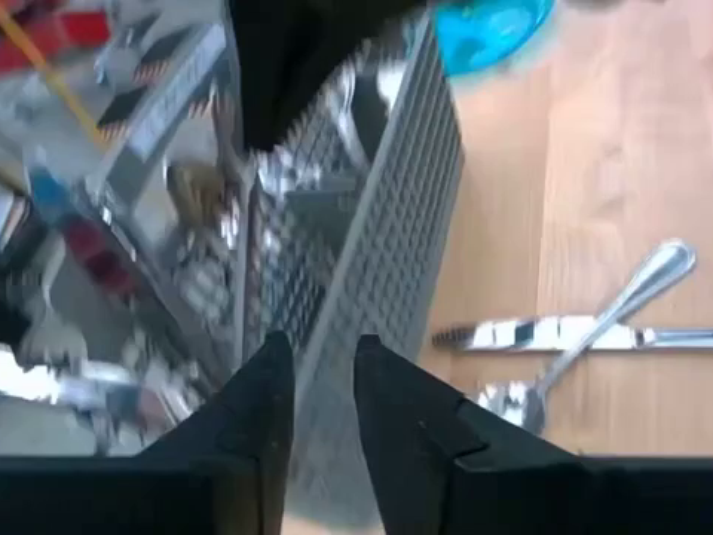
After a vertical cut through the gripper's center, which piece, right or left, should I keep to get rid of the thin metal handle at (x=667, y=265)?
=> left
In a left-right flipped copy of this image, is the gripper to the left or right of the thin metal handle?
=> right
